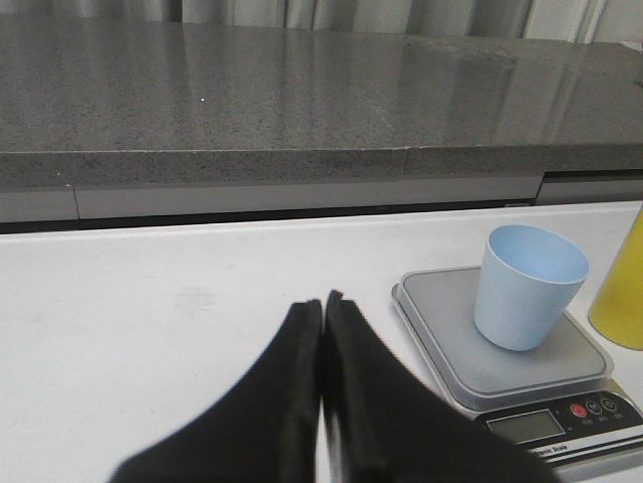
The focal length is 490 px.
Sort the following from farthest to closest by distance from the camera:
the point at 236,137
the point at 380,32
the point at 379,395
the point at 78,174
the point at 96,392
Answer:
the point at 380,32 > the point at 236,137 > the point at 78,174 > the point at 96,392 > the point at 379,395

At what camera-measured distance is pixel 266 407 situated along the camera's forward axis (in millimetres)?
73

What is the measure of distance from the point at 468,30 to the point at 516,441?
1060mm

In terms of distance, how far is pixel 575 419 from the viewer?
1.215 ft

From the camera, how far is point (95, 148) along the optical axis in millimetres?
511

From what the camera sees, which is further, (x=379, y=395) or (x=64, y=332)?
(x=64, y=332)

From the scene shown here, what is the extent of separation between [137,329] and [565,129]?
1.959ft

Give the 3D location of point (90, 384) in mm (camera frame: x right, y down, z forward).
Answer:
(-180, 129, 387)

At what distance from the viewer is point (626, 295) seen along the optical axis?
0.443 meters

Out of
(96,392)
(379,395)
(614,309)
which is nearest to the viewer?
(379,395)

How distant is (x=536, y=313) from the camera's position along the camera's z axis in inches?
14.67

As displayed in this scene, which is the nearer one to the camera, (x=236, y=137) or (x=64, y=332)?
(x=64, y=332)

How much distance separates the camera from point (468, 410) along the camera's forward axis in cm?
37.5

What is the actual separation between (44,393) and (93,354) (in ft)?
0.150

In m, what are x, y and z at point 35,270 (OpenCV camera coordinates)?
(-0.283, 0.050, 0.491)

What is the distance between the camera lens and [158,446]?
0.062 m

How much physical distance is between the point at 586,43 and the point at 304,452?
4.601ft

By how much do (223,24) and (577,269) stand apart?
35.55 inches

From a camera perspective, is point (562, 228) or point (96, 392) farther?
point (562, 228)

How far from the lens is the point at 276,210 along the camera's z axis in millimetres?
608

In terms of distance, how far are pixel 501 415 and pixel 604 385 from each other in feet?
0.325

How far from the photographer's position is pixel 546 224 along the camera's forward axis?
2.134 ft

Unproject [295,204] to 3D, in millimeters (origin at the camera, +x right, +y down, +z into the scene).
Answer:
(-33, -18, 610)
